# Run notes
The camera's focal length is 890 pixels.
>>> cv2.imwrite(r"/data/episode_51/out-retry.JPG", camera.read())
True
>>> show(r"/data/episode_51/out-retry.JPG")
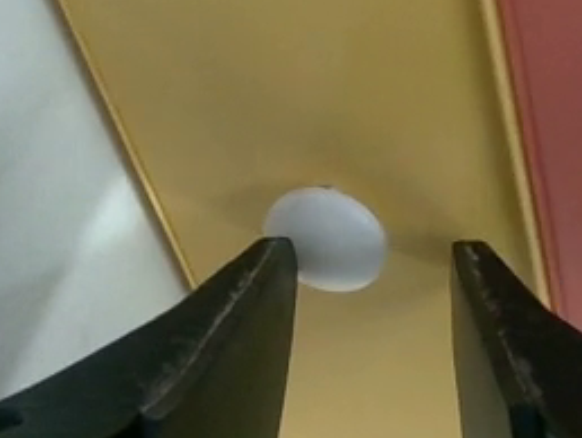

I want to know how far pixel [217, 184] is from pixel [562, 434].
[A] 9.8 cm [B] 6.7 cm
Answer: [A]
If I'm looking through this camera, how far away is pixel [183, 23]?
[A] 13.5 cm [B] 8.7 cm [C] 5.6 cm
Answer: [A]
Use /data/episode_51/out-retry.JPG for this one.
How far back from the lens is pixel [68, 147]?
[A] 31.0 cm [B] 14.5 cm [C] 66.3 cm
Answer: [B]
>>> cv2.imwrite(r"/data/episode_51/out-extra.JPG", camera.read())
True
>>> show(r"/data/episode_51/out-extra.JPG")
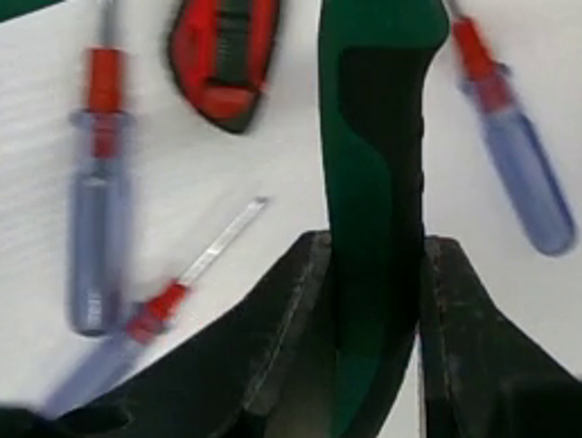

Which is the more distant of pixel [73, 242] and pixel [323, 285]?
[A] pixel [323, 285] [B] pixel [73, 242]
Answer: [B]
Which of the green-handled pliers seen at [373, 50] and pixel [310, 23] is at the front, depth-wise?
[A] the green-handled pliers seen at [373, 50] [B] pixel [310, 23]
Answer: [A]
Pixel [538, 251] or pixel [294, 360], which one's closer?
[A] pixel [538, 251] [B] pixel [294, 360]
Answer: [B]
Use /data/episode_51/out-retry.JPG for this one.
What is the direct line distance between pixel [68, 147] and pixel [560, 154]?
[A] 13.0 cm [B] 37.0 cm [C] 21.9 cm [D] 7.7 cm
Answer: [D]
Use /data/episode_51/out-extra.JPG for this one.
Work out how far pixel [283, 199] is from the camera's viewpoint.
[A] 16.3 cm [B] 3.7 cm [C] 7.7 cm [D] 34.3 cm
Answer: [D]
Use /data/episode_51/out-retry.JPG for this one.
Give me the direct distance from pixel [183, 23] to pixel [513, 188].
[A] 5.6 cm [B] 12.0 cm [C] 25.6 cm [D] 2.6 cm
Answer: [A]
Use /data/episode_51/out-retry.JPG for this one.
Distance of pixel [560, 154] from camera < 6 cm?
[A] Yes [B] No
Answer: [B]
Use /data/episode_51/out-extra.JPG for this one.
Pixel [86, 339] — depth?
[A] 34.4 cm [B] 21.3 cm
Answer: [A]
